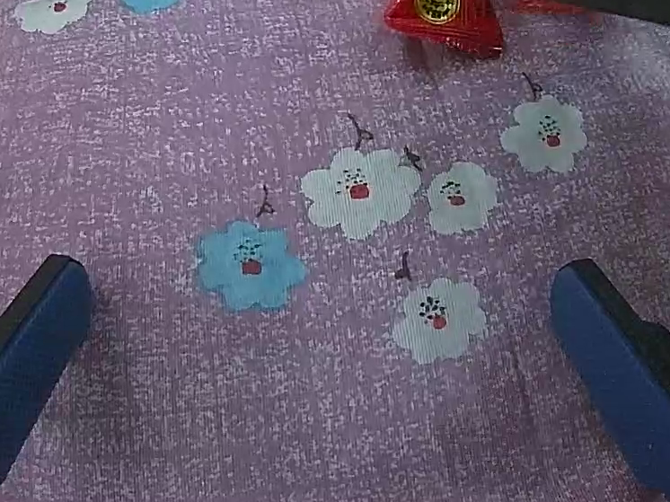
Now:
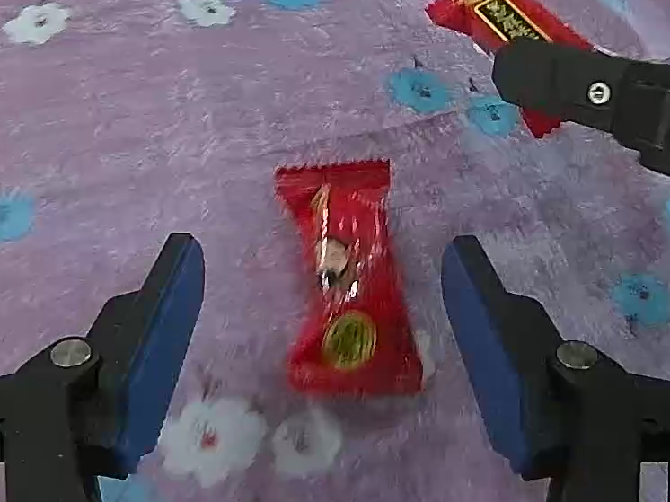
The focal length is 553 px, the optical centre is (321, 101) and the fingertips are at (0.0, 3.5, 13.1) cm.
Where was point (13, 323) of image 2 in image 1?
[155, 80]
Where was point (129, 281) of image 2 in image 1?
[284, 41]
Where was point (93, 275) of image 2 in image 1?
[245, 36]
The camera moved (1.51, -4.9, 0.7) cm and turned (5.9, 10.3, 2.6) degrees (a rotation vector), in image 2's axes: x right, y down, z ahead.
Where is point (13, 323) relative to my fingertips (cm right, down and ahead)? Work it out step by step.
Match in image 1: (155, 80)
Lens distortion: too large to triangulate
Depth by eye: about 12.4 cm
Right of the camera: about -8.4 cm
Down from the camera: about 6.0 cm
Offset = (right, down, depth) - fingertips = (-8.4, 6.0, 12.4) - (0.0, 3.5, 13.1) = (-8.4, 2.5, -0.7) cm
If I closed now, would that point be between the fingertips? no
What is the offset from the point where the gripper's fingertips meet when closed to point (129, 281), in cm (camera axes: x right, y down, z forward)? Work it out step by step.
Match in image 1: (284, 41)
Lens distortion: too large to triangulate
Depth by eye: about 13.9 cm
Right of the camera: about -5.2 cm
Down from the camera: about 4.9 cm
Offset = (right, down, depth) - fingertips = (-5.2, 4.9, 13.9) - (0.0, 3.5, 13.1) = (-5.2, 1.4, 0.8) cm
If I closed now, would that point be between the fingertips? no
